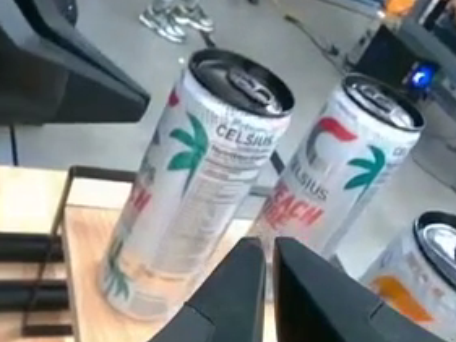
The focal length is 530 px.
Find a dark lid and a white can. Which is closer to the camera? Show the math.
Dark lid: pixel (228, 73), depth ≈ 24.8 cm
White can: pixel (445, 274), depth ≈ 19.1 cm
Comparison: 19.1 < 24.8
Closer: white can
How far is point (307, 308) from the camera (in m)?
0.08
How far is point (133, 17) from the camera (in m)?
3.11
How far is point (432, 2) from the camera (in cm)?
362.6
